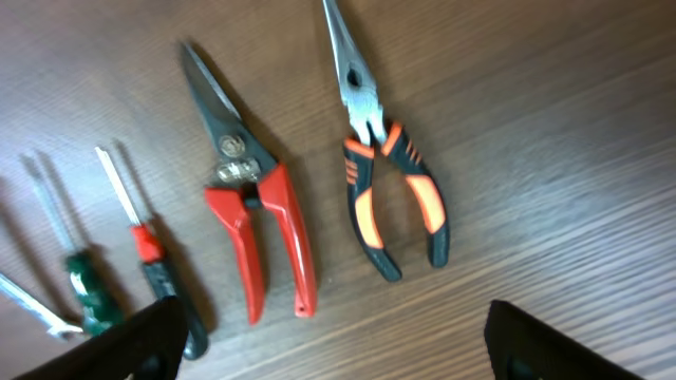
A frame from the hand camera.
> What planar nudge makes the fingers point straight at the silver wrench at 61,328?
Roughly 189 mm to the left and 114 mm down.
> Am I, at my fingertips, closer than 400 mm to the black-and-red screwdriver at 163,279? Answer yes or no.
Yes.
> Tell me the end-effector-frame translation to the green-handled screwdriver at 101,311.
The fingertips will meet the green-handled screwdriver at 101,311 after a gripper-frame move of 152 mm to the left, 94 mm down and 95 mm forward.
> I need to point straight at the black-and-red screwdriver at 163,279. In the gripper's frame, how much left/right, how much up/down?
The in-plane displacement from the gripper axis to the black-and-red screwdriver at 163,279 amounts to 107 mm to the left and 68 mm down.
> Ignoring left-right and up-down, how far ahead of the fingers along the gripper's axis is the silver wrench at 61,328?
100 mm ahead.
